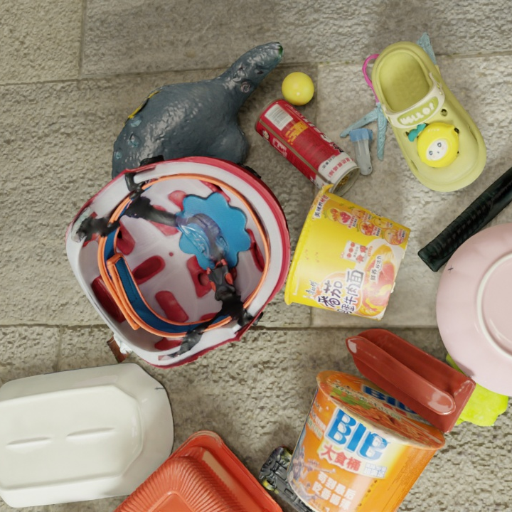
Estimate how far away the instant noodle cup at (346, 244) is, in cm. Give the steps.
Edges: (327, 185), (290, 304)
True size across the view ~ 13.9 cm
Size in the image = sqrt((327 - 290)**2 + (304 - 185)**2) = 125 px
Focal length ~ 650 px
Distance from the camera = focal length * true size / size in the image = 650 * 13.9 / 125 = 72.3 cm
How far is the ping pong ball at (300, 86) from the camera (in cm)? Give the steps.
Edges: (297, 71), (297, 106)
True size across the view ~ 4.3 cm
Size in the image = 106 - 71 = 35 px
Distance from the camera = focal length * true size / size in the image = 650 * 4.3 / 35 = 79.9 cm
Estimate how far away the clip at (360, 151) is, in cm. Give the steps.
Edges: (361, 127), (361, 174)
True size across the view ~ 5.7 cm
Size in the image = 174 - 127 = 47 px
Distance from the camera = focal length * true size / size in the image = 650 * 5.7 / 47 = 78.8 cm
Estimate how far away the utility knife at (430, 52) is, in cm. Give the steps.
Edges: (423, 33), (467, 184)
True size across the view ~ 18.8 cm
Size in the image = sqrt((467 - 423)**2 + (184 - 33)**2) = 157 px
Distance from the camera = focal length * true size / size in the image = 650 * 18.8 / 157 = 77.8 cm
